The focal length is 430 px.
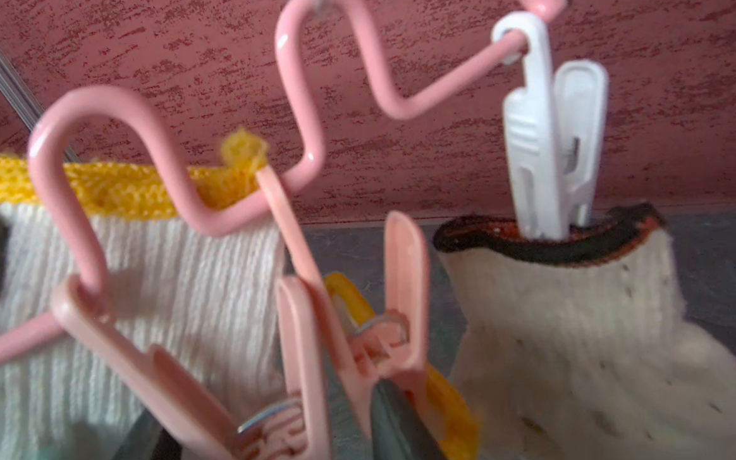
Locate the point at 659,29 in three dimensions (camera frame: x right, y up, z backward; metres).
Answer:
(0.275, 0.185, -0.462)

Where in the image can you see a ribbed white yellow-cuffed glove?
[174, 267]

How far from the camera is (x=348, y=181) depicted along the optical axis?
0.679 meters

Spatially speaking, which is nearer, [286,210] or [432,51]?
[286,210]

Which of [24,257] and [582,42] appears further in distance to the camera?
[582,42]

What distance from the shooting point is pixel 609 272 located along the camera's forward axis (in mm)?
182

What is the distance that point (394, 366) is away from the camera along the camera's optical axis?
9.6 cm

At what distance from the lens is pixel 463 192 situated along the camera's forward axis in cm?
64.5

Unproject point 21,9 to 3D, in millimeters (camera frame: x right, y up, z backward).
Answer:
(-588, 347, -580)

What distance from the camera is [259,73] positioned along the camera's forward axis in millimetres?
574

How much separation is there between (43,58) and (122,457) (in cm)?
85.5

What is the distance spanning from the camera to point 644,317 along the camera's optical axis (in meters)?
0.187

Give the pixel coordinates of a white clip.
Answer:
[547, 148]

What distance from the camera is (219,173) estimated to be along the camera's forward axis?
7.1 centimetres

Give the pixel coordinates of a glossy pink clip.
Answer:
[353, 345]

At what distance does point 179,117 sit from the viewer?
0.665m

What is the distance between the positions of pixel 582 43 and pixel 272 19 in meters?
0.348

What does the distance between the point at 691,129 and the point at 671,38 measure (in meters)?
0.103

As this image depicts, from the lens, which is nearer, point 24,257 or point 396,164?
point 24,257

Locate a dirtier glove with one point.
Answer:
[594, 350]

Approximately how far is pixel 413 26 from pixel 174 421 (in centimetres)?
49.7
